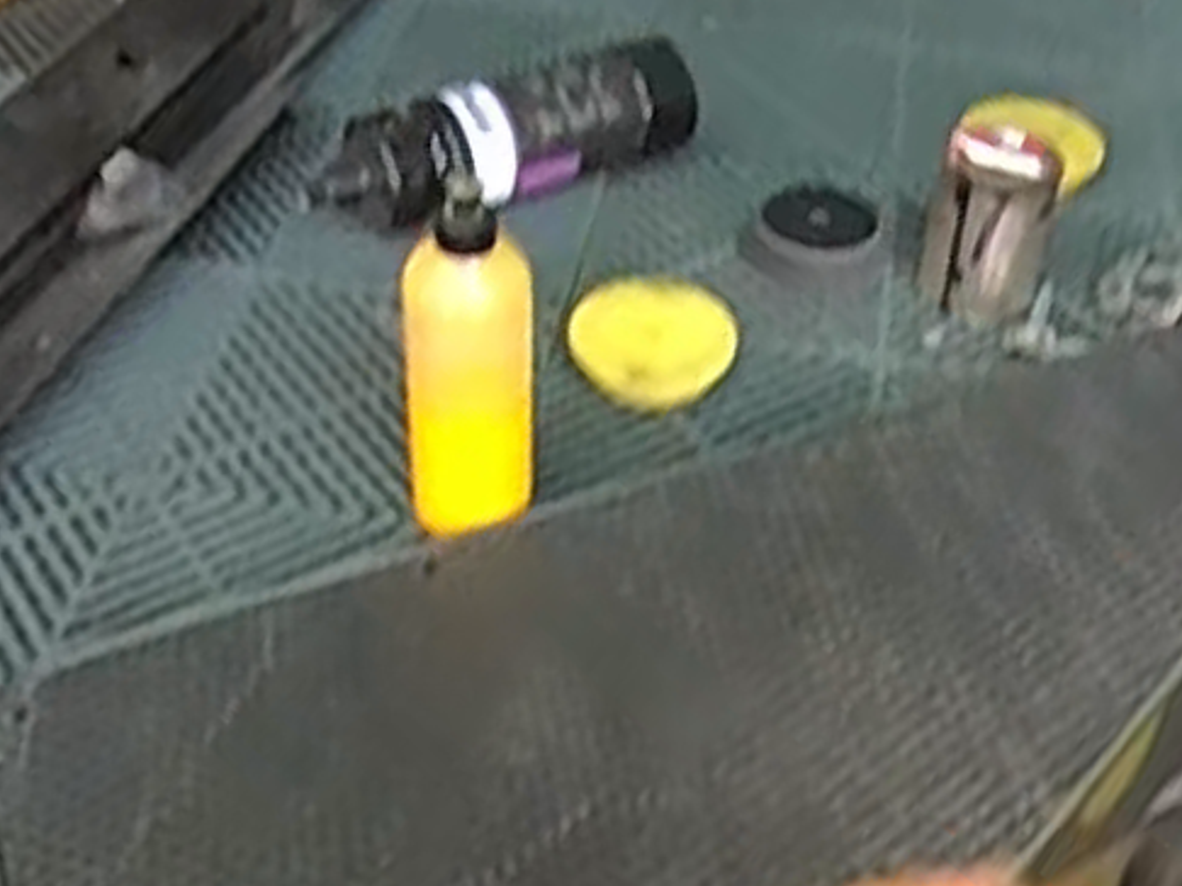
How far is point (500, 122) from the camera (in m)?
1.137
